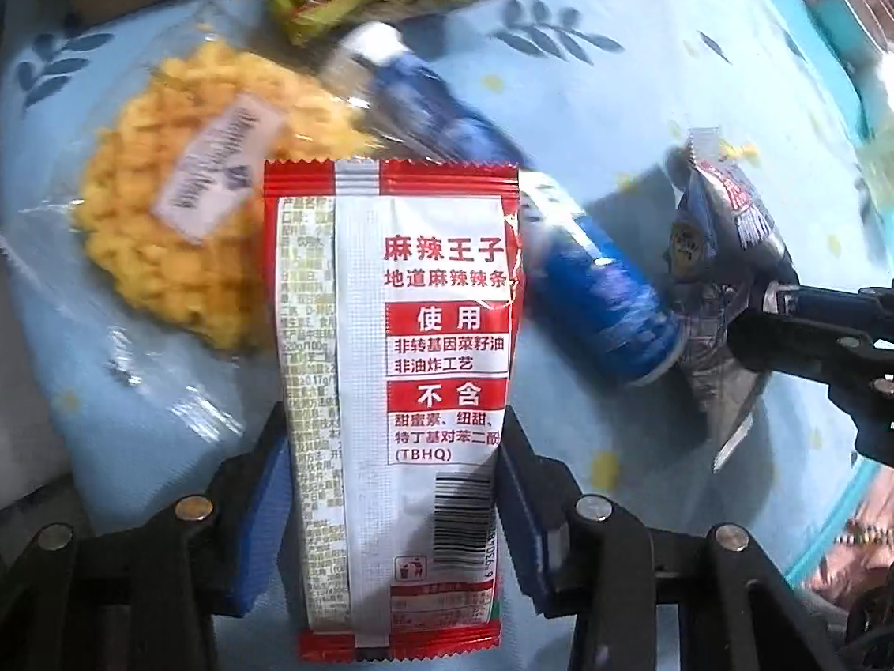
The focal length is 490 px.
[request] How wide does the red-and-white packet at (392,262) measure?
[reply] 4.7 cm
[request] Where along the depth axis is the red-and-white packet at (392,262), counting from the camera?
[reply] 10.3 cm
